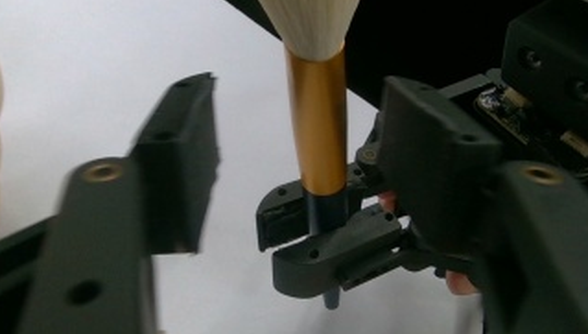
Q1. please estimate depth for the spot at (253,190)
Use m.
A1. 0.291 m

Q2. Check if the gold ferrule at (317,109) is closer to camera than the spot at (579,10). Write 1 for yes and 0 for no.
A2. 1

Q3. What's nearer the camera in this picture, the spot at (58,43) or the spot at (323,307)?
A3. The spot at (323,307)

